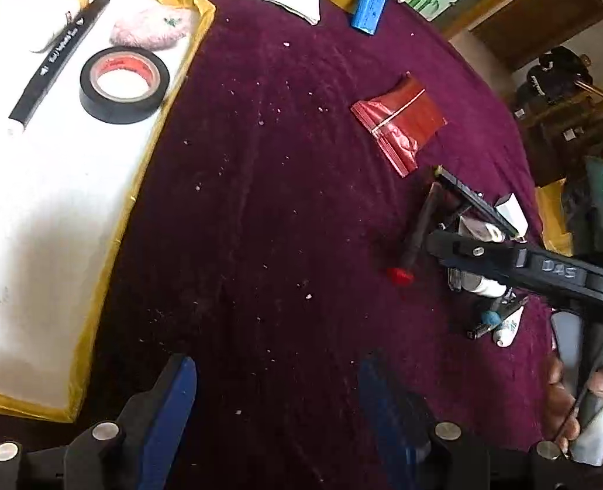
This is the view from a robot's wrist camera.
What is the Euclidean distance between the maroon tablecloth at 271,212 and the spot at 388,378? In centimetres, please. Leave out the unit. 16.5
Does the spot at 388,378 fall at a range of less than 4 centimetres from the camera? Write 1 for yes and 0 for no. 0
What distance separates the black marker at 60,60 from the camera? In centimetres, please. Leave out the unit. 17.1
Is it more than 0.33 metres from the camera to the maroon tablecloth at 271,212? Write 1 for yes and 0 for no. 0
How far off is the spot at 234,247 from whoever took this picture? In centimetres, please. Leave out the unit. 21.9
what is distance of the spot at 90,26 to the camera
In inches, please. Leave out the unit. 7.5
